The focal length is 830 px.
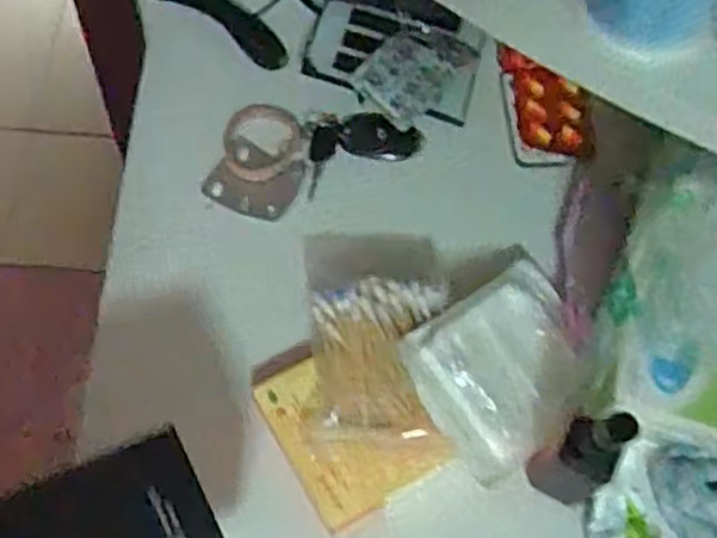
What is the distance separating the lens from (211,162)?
0.624 m

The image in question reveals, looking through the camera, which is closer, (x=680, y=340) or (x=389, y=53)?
(x=680, y=340)

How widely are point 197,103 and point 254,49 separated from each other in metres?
0.066

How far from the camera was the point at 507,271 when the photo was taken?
1.859ft

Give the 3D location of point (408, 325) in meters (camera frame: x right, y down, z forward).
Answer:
(0.030, 0.035, 0.520)

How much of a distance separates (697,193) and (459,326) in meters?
0.149

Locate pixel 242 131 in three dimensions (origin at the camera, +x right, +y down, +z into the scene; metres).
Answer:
(-0.089, -0.105, 0.631)

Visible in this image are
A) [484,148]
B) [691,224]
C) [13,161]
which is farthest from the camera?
[13,161]

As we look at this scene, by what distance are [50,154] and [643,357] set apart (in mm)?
1327

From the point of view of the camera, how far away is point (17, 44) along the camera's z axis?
1969mm

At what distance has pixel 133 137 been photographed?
0.636 m

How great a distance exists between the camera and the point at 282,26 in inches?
26.69

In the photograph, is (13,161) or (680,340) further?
(13,161)

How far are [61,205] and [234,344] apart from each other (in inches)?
44.36

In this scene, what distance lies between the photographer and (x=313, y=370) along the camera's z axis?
522 millimetres

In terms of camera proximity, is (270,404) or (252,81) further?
(252,81)

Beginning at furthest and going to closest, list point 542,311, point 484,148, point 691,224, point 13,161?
point 13,161 → point 484,148 → point 542,311 → point 691,224

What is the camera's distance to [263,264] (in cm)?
60.5

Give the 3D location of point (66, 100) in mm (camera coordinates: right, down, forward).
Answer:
(-564, -326, 1563)

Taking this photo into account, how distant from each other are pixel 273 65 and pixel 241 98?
1.66 inches

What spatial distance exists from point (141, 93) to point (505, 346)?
0.347m

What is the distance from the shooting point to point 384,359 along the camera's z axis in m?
0.507

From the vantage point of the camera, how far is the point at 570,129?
0.636 meters
